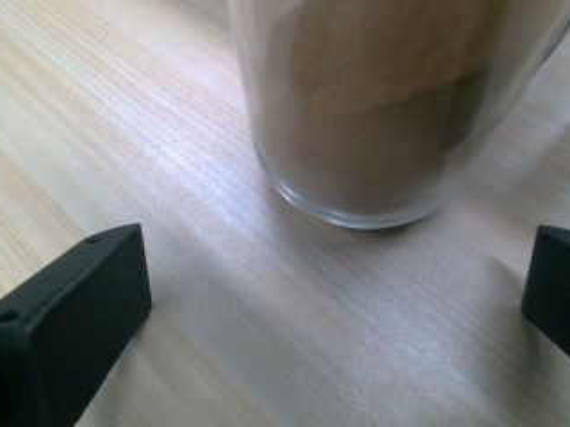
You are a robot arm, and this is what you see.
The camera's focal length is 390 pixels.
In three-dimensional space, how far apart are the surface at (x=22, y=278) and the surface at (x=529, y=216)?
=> 19 centimetres.
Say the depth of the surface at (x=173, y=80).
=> 18 centimetres.
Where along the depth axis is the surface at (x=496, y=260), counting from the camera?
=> 14 centimetres.
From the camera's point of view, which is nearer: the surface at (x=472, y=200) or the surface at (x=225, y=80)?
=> The surface at (x=472, y=200).
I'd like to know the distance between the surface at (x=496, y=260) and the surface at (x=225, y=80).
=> 14 centimetres.
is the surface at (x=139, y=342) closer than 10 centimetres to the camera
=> No.
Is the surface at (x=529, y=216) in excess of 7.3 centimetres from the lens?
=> Yes.
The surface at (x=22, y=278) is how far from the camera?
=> 14 centimetres.
